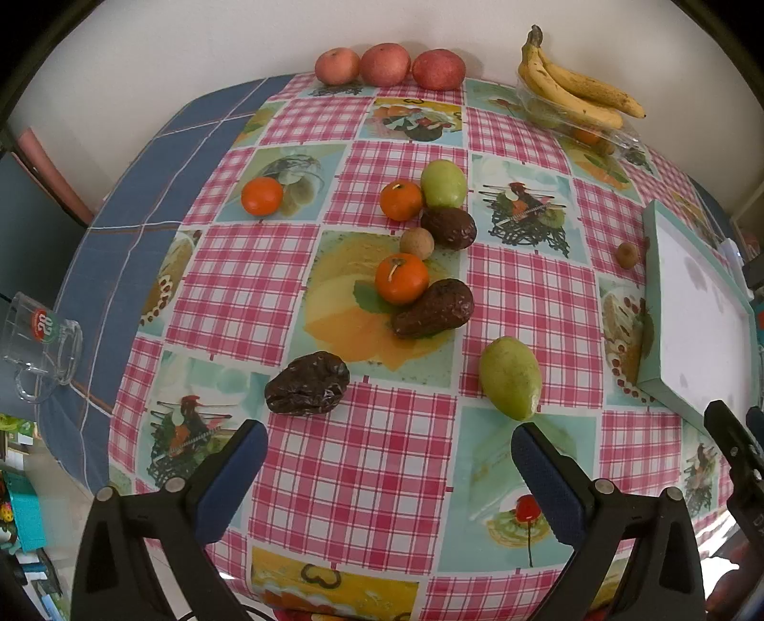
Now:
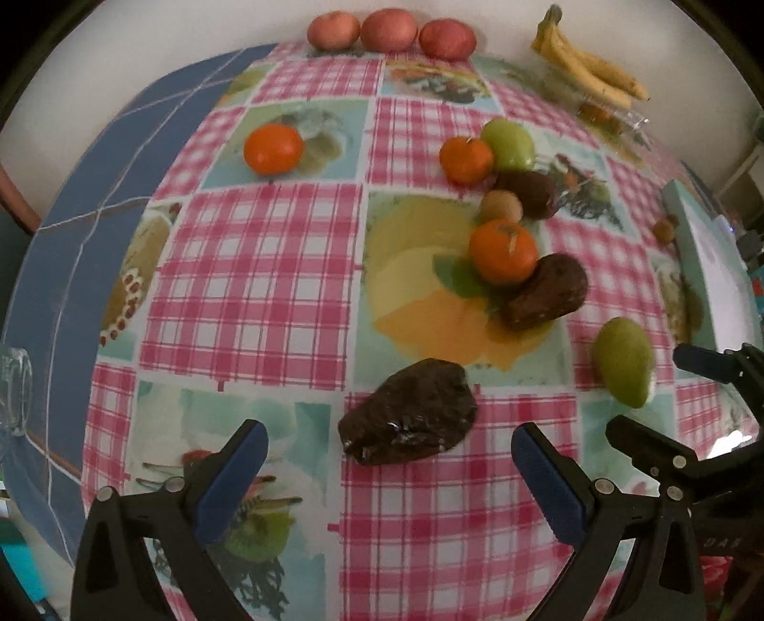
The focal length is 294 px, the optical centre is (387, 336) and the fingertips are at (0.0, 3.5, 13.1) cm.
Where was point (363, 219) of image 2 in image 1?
[314, 252]
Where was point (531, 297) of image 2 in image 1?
[409, 314]
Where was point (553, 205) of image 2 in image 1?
[464, 237]
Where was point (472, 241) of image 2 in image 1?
[377, 271]
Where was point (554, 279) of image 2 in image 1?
[433, 300]
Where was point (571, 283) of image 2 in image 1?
[444, 303]
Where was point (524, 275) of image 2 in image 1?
[411, 297]
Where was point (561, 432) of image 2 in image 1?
[435, 425]
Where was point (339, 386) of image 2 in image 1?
[277, 364]
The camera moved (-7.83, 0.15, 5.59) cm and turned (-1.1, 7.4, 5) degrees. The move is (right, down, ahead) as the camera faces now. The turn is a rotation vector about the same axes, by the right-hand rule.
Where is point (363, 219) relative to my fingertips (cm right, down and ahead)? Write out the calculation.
Same point in image 1: (314, 252)
Lens distortion: small
Without the rotation = (314, 252) rotated by (1.1, -7.4, -5) degrees = (264, 251)
Shift in x = 264 − 363 = -99 px
Pixels from centre = 264 − 387 = -123 px
Depth = (focal length × move right − pixels from centre × move ahead) ÷ shift = (294 × (-7.83) − (-123) × 5.59) ÷ (-99) = (-2302.02 − (-687.57)) ÷ (-99) = -1614.45 ÷ (-99) = 16.3 cm
Right of the camera ≈ -1.4 cm
Down from the camera ≈ -6.9 cm
Offset = (right, down, depth) − fingertips = (-1.4, -6.9, 16.3) − (0.0, 3.5, 13.1) = (-1.4, -10.4, 3.2) cm
Would closing now pinch that exact spot? no
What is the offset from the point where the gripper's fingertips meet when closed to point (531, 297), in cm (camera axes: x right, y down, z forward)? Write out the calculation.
Same point in image 1: (409, 314)
Lens distortion: too large to triangulate
Depth by eye ≈ 12.6 cm
Right of the camera ≈ 6.8 cm
Down from the camera ≈ -1.8 cm
Offset = (right, down, depth) − fingertips = (6.8, -1.8, 12.6) − (0.0, 3.5, 13.1) = (6.8, -5.3, -0.5) cm
Would closing now pinch that exact spot? no
